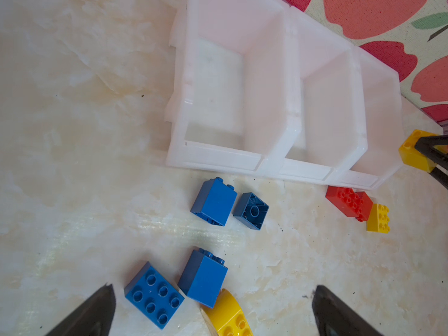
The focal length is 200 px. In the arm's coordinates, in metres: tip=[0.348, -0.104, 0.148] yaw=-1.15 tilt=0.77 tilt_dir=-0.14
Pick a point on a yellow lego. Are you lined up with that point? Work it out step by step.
Yellow lego: at (412, 151)
Where the gripper would land if lowered straight down: (156, 250)
Gap right in the image ≈ 0.241 m
Gap up in the image ≈ 0.095 m
Image right, in the arm's axes = (cos(yaw), sin(yaw)) = (cos(-1.15), sin(-1.15)) = (0.408, -0.913)
Image up, in the arm's axes = (-sin(yaw), cos(yaw)) = (0.913, 0.408)
Move = gap right * image right + gap up * image up = 0.241 * (0.408, -0.913) + 0.095 * (0.913, 0.408) = (0.185, -0.181) m
Goal = tip + move = (0.348, -0.104) + (0.185, -0.181) = (0.533, -0.285) m
Length of the move = sqrt(0.185^2 + (-0.181)^2) = 0.259 m
Lined up (within 0.02 m)? 0.259 >= 0.02, so no
